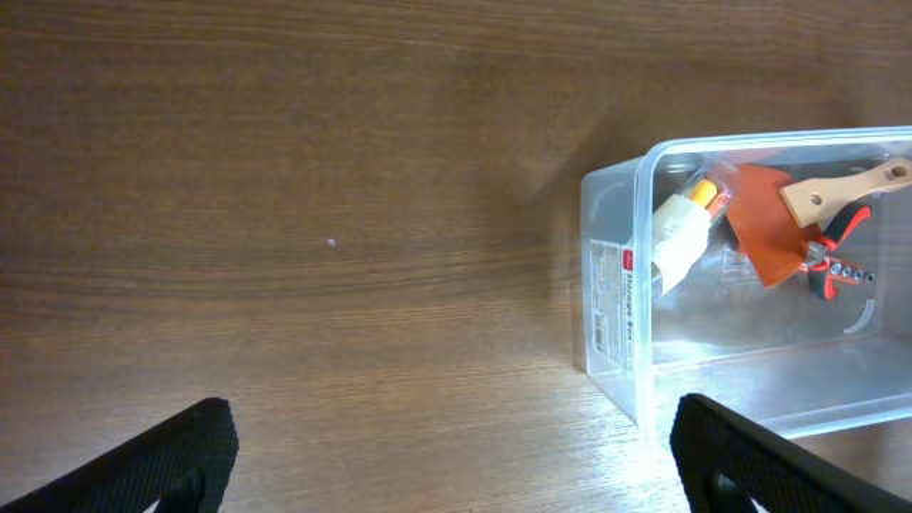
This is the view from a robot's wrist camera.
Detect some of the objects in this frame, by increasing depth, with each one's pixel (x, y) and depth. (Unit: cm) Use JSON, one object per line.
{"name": "orange scraper", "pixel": [767, 232], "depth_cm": 34.7}
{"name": "clear plastic bin", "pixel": [788, 359], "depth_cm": 40.3}

